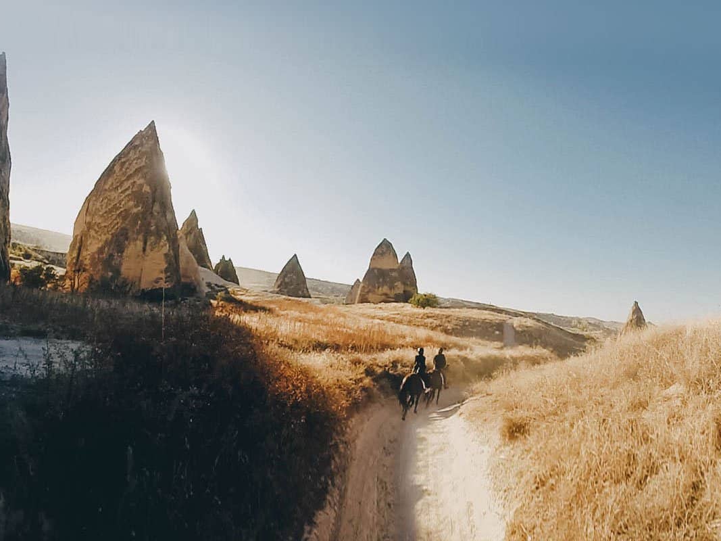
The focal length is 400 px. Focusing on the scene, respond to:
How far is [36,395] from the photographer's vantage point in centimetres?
460

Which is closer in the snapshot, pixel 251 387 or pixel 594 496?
pixel 594 496

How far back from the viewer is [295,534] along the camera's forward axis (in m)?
4.96

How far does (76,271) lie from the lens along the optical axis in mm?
17504

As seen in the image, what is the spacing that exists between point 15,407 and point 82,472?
113 cm

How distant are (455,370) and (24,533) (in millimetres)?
13405

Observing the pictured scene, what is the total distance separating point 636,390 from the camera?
6146 mm

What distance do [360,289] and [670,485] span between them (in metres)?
39.7

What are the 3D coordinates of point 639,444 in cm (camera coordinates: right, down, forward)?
(338, 211, 486)

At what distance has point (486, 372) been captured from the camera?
1568 centimetres

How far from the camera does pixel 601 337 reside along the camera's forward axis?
36.4 metres

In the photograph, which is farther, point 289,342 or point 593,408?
point 289,342

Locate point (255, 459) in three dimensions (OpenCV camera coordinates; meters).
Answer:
(-1.39, 2.49, 5.24)

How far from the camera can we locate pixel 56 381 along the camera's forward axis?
4.91m

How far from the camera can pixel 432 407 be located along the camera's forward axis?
37.3 ft

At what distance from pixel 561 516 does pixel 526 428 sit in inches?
88.7

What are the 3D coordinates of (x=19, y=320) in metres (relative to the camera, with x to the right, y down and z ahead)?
(-7.42, 1.10, 8.62)

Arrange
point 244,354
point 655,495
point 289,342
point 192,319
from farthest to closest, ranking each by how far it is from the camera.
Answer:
point 289,342 → point 192,319 → point 244,354 → point 655,495

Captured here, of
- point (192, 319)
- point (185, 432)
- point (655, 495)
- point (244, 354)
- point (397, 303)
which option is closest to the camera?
point (655, 495)

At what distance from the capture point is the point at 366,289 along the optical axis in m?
43.2

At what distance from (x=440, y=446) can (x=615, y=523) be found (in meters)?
4.27

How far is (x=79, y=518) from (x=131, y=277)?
15753 millimetres

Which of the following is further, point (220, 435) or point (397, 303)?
point (397, 303)
